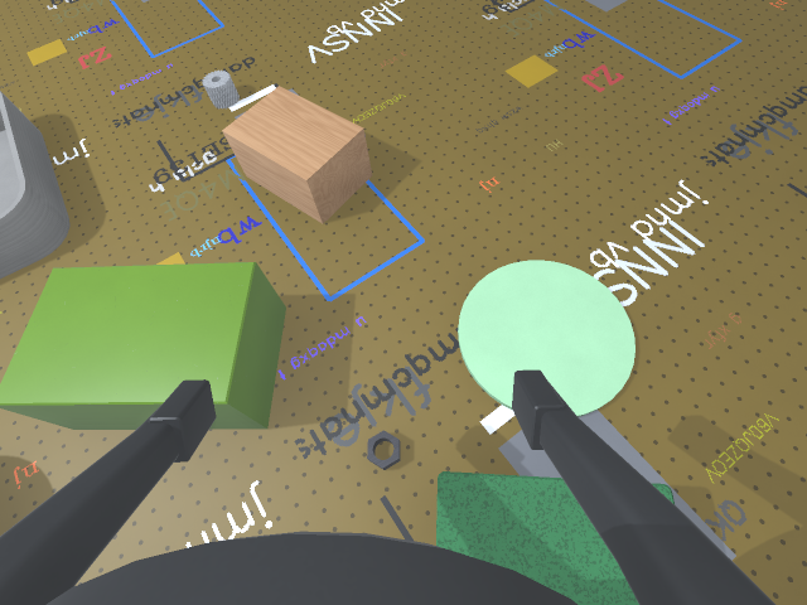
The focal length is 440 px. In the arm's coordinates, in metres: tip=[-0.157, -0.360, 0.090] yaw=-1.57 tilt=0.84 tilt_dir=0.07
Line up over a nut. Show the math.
Nut: pixel (373, 445)
Going straight down, the gripper lands at: (393, 449)
Error right in the image ≈ -0.009 m
Error up in the image ≈ 0.002 m
Image right, in the arm's axes = (cos(yaw), sin(yaw)) = (cos(-1.57), sin(-1.57)) = (0.001, -1.000)
Image up, in the arm's axes = (-sin(yaw), cos(yaw)) = (1.000, 0.001)
Move = error right · image right + error up · image up = -0.009 · (0.001, -1.000) + 0.002 · (1.000, 0.001) = (0.002, 0.009) m
New position = tip + move = (-0.157, -0.360) + (0.002, 0.009) = (-0.155, -0.351) m
Length of the move = √(0.002² + 0.009²) = 0.009 m
Lined up before moving (within 0.02 m)? 0.009 < 0.02, so yes
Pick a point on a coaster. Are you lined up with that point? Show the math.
Coaster: pixel (547, 333)
Going straight down, the gripper lands at: (393, 449)
Error right in the image ≈ 0.090 m
Error up in the image ≈ 0.059 m
Image right, in the arm's axes = (cos(yaw), sin(yaw)) = (cos(-1.57), sin(-1.57)) = (0.001, -1.000)
Image up, in the arm's axes = (-sin(yaw), cos(yaw)) = (1.000, 0.001)
Move = error right · image right + error up · image up = 0.090 · (0.001, -1.000) + 0.059 · (1.000, 0.001) = (0.059, -0.090) m
New position = tip + move = (-0.157, -0.360) + (0.059, -0.090) = (-0.098, -0.450) m
Length of the move = √(0.059² + (-0.090)²) = 0.108 m
Lined up (within 0.02 m)? 0.108 ≥ 0.02, so no
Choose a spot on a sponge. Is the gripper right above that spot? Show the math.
Sponge: pixel (531, 533)
Going straight down, the gripper lands at: (393, 449)
Error right in the image ≈ 0.058 m
Error up in the image ≈ -0.041 m
Image right, in the arm's axes = (cos(yaw), sin(yaw)) = (cos(-1.57), sin(-1.57)) = (0.001, -1.000)
Image up, in the arm's axes = (-sin(yaw), cos(yaw)) = (1.000, 0.001)
Move = error right · image right + error up · image up = 0.058 · (0.001, -1.000) + (-0.041) · (1.000, 0.001) = (-0.041, -0.058) m
New position = tip + move = (-0.157, -0.360) + (-0.041, -0.058) = (-0.198, -0.418) m
Length of the move = √((-0.041)² + (-0.058)²) = 0.071 m
Lined up (within 0.02 m)? 0.071 ≥ 0.02, so no
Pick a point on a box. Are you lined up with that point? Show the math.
Box: pixel (148, 344)
Going straight down, the gripper lands at: (393, 449)
Error right in the image ≈ -0.111 m
Error up in the image ≈ 0.045 m
Image right, in the arm's axes = (cos(yaw), sin(yaw)) = (cos(-1.57), sin(-1.57)) = (0.001, -1.000)
Image up, in the arm's axes = (-sin(yaw), cos(yaw)) = (1.000, 0.001)
Move = error right · image right + error up · image up = -0.111 · (0.001, -1.000) + 0.045 · (1.000, 0.001) = (0.045, 0.111) m
New position = tip + move = (-0.157, -0.360) + (0.045, 0.111) = (-0.112, -0.249) m
Length of the move = √(0.045² + 0.111²) = 0.120 m
Lined up (within 0.02 m)? 0.120 ≥ 0.02, so no
